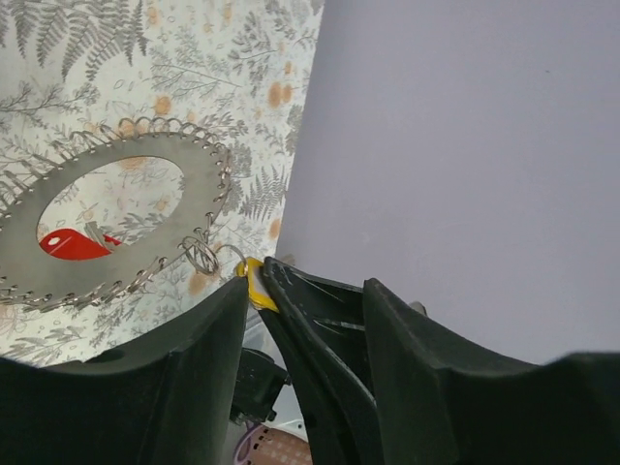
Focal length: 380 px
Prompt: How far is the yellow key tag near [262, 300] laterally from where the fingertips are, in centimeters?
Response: 1.9 centimeters to the left

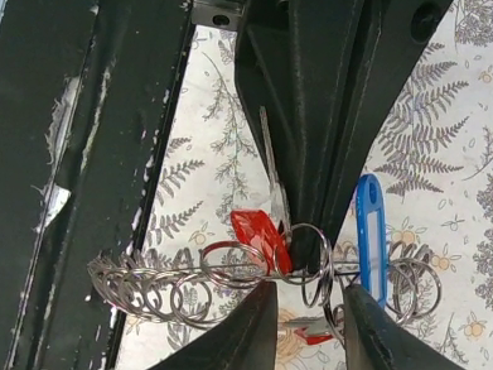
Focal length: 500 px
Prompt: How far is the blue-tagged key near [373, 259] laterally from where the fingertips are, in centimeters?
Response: 1.9 centimeters to the right

